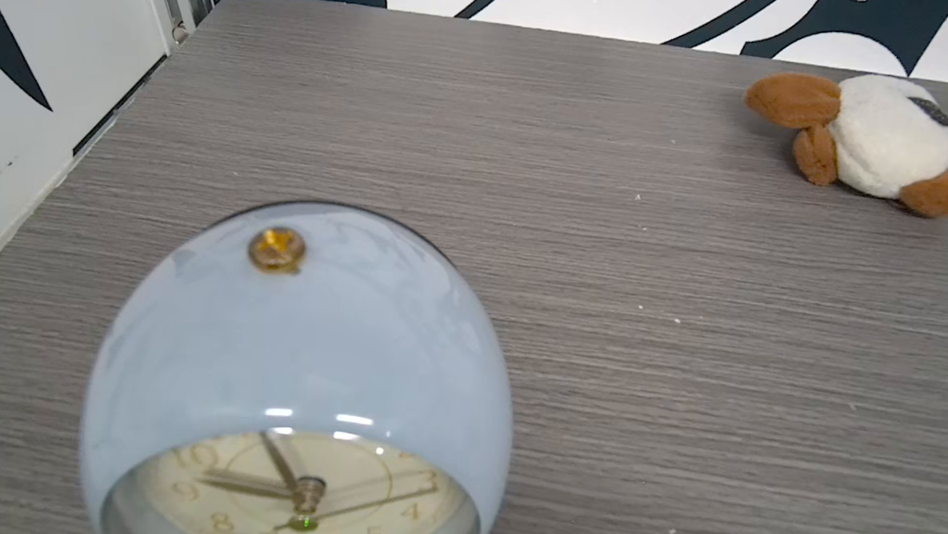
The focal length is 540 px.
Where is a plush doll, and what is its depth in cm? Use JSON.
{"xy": [874, 139], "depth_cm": 25.7}
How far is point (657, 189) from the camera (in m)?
0.273
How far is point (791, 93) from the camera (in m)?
0.282
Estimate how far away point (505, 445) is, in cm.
11.2
